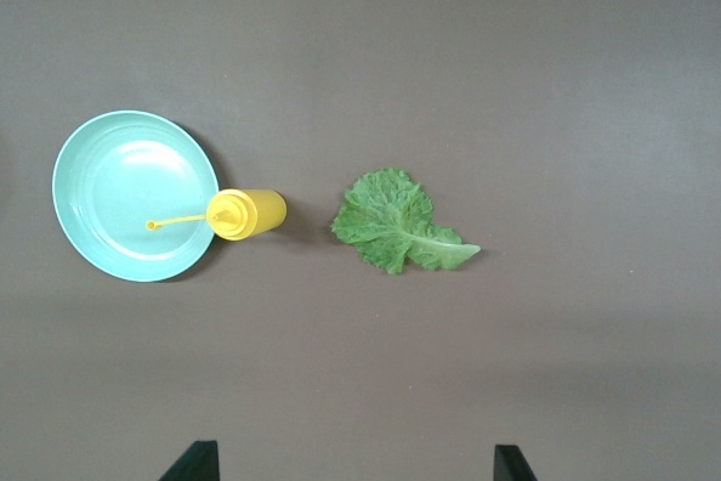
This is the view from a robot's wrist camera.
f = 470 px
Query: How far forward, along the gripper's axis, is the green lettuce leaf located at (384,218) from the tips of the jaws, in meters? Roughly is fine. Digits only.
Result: 0.41
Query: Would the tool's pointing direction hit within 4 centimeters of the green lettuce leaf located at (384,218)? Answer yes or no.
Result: No
